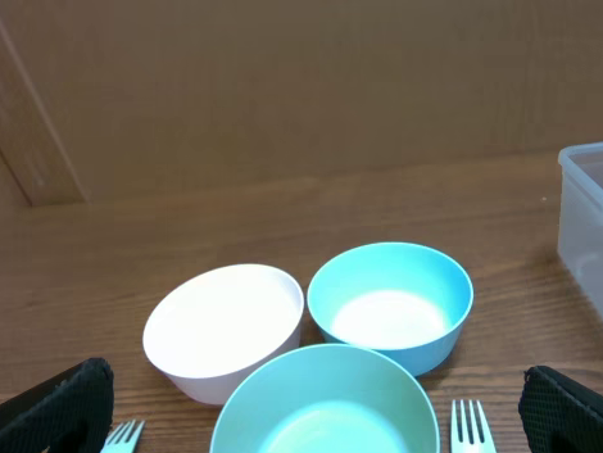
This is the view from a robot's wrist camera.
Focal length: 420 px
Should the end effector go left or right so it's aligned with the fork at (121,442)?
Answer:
left
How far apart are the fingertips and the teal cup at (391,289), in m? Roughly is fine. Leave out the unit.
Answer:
0.28
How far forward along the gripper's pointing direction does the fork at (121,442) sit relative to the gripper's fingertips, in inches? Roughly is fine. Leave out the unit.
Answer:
4
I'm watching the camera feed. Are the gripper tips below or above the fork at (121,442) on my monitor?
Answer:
above
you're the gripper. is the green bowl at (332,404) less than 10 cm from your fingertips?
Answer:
nope
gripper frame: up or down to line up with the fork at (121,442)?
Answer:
down
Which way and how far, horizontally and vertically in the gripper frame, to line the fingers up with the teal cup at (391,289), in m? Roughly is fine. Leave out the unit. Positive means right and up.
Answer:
0.06, -0.14
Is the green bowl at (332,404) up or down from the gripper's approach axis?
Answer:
down
